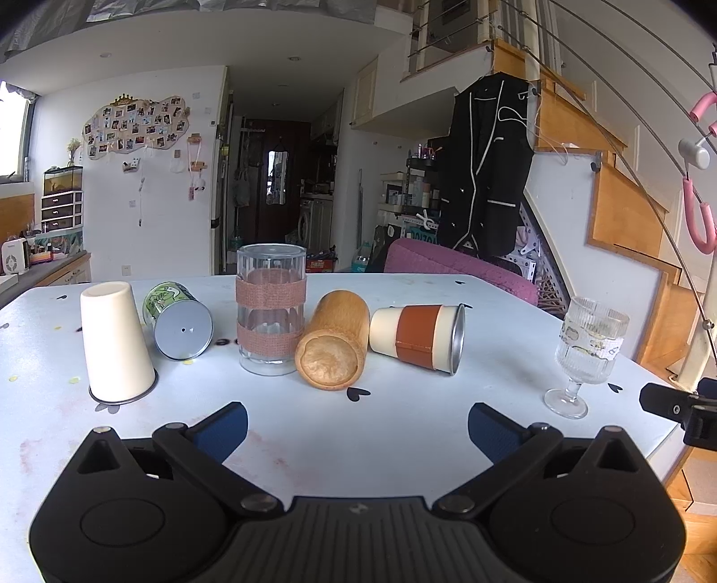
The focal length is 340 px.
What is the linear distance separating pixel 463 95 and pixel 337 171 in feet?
5.64

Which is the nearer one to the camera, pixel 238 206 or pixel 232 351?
pixel 232 351

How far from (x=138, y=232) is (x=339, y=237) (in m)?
1.61

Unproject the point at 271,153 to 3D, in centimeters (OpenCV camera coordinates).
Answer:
(-113.3, -227.9, 384.1)

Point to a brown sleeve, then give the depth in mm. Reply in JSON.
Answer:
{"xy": [416, 335], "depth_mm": 359}

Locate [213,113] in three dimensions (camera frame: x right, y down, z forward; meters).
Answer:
(-1.063, -1.570, 1.915)

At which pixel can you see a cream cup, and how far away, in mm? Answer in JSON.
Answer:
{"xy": [115, 341], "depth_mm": 243}

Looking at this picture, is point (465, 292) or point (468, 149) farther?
point (468, 149)

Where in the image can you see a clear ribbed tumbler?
(270,309)

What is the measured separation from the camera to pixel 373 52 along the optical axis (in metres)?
1.62

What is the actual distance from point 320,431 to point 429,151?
1722 millimetres

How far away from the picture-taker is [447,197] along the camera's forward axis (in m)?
1.16

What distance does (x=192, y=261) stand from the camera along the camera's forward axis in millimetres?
2287

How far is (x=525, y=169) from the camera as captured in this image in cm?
83.0

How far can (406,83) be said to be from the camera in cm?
140.1

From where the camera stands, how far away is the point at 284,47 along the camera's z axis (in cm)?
156.9

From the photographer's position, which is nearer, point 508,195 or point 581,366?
point 581,366

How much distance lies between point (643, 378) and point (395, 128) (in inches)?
87.34

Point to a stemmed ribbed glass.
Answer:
(585, 358)

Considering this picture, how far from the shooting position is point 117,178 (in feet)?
6.00

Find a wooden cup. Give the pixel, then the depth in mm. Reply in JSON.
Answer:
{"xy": [333, 345], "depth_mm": 315}

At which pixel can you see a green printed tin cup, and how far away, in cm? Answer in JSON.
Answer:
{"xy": [178, 320], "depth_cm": 32.9}

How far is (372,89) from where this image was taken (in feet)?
5.95
